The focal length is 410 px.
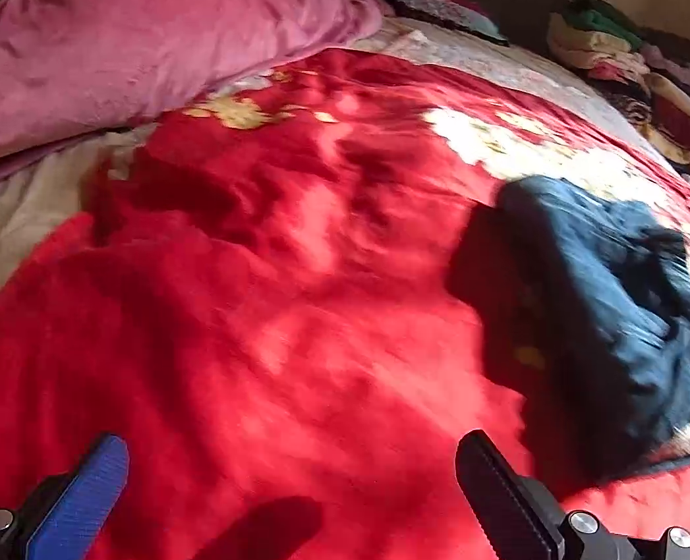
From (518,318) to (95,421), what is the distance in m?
0.206

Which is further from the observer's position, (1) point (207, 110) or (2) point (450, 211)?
(1) point (207, 110)

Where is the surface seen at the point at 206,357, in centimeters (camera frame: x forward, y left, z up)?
(15.0, 5.4, -3.0)

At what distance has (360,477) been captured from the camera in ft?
0.434

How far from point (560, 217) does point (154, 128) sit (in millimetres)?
275

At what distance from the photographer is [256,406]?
0.142 m

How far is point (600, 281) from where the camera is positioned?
183 mm

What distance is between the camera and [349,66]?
0.548m

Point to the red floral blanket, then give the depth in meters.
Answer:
(258, 335), 0.163 meters

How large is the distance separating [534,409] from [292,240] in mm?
152

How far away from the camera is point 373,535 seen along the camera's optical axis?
0.119 m

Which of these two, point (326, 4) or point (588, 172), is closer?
point (588, 172)

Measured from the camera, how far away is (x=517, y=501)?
0.077m

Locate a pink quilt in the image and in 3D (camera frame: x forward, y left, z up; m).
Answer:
(40,71), at (0.203, 0.209, 0.161)

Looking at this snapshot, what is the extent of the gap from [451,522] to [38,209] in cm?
31.2

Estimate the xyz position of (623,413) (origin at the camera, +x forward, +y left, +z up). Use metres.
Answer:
(0.138, -0.123, -0.052)

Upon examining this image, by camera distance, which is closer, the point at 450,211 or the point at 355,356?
the point at 355,356

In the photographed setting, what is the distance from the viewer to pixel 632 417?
0.135 m

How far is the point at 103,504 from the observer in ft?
0.264
